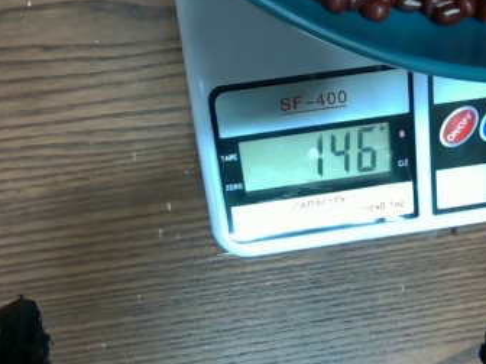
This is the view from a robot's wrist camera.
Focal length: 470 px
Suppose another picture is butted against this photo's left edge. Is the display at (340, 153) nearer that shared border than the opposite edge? no
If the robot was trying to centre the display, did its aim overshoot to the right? no
